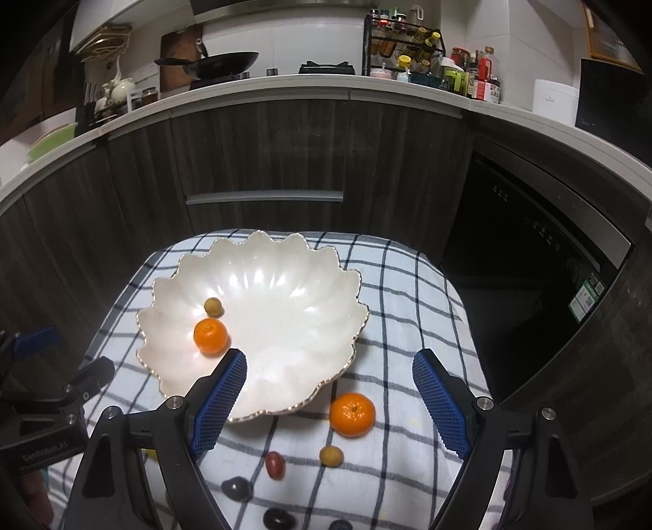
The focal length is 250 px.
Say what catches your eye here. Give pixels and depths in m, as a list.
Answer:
- checked cloth (408, 294): 0.373 m

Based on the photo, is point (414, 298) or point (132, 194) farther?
point (132, 194)

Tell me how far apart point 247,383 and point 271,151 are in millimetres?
684

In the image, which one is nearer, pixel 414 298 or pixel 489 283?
pixel 414 298

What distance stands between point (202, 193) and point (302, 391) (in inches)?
32.24

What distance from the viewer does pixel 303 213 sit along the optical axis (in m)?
0.846

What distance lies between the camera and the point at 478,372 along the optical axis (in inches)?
10.57

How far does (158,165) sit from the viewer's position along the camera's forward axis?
27.18 inches

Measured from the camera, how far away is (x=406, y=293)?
374mm

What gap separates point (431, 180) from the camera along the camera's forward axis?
0.742 metres

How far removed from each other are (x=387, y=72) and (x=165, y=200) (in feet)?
3.227

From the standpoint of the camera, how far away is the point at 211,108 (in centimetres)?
57.8

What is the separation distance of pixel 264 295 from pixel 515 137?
0.653 m

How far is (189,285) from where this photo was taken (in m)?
0.330

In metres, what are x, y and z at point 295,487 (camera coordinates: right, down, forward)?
(-0.033, 0.196, 0.179)

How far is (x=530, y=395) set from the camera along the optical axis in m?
0.367

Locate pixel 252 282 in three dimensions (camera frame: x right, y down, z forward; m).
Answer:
(-0.119, 0.002, 0.374)
